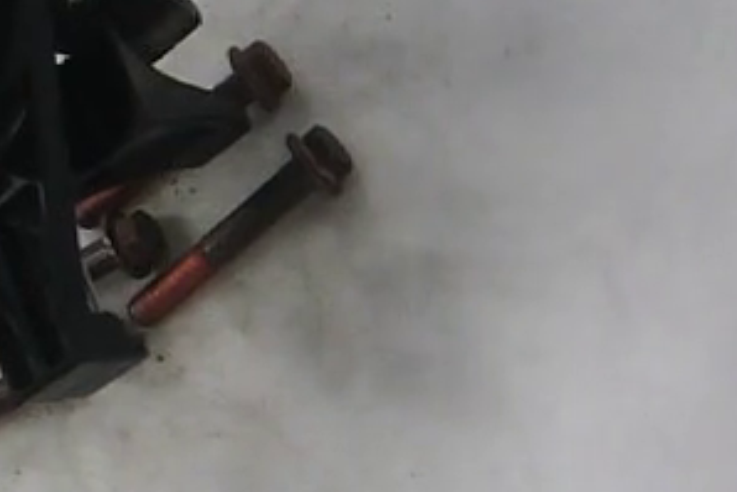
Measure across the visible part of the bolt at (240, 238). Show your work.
Physical size ≈ 7.3 cm
Edges: (154, 325), (337, 141)
Apparent size = √((337 − 154)² + (325 − 141)²) = 260 px
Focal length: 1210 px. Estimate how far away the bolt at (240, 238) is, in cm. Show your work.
Depth = focal length × physical size ÷ apparent size = 1210 × 7.3 ÷ 260 = 34.0 cm
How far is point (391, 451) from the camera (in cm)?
30.8
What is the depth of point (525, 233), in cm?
30.5
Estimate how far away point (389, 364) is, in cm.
31.2
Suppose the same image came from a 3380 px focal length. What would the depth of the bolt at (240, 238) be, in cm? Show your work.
Depth = focal length × physical size ÷ apparent size = 3380 × 7.3 ÷ 260 = 94.9 cm
